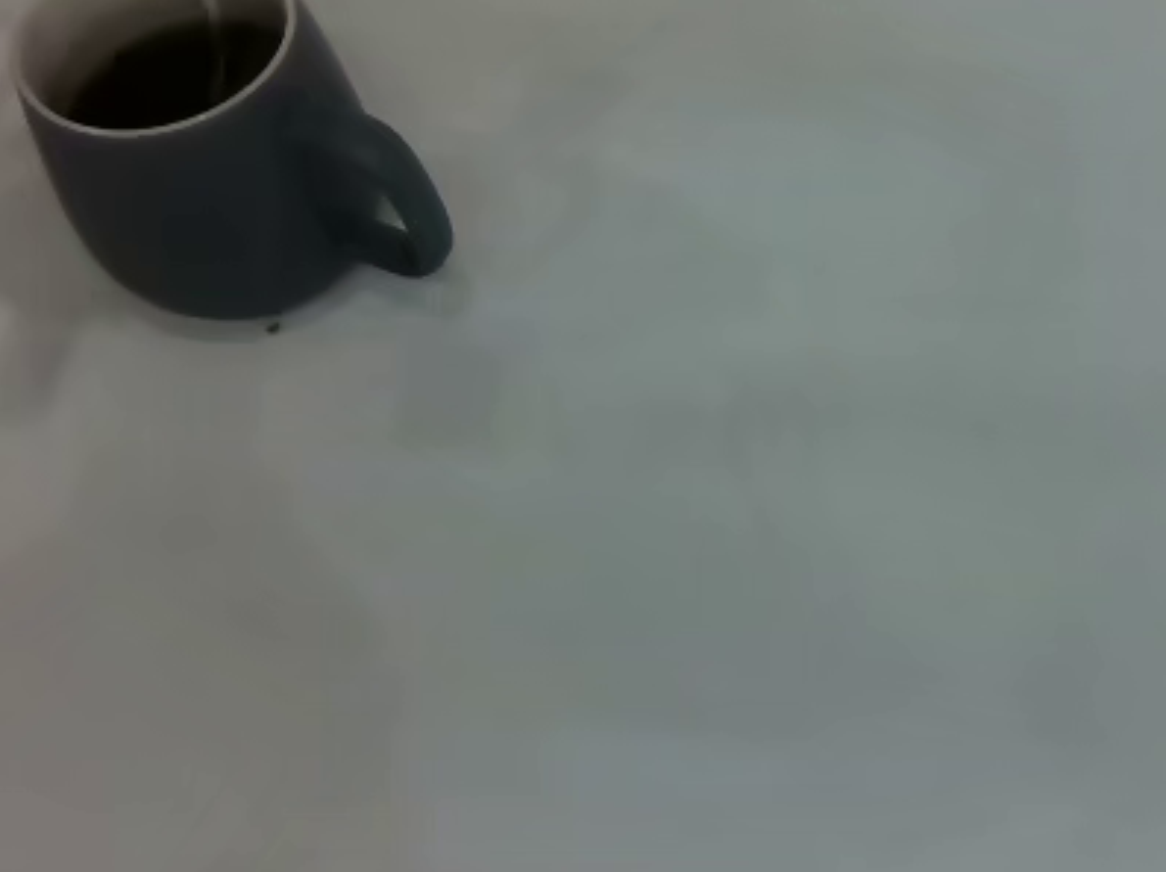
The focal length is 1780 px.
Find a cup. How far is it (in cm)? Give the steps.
Pixel: (230, 215)
Opposite edges: (87, 242), (337, 57)
Span in pixels = sqrt((337 - 87)^2 + (242 - 57)^2) = 311 px
Real span ≈ 9.4 cm
Distance from the camera = focal length * real span / span in pixels = 1780 * 9.4 / 311 = 53.8 cm
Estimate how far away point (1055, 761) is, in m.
0.50
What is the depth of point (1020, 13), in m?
0.65
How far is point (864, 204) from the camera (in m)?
0.60
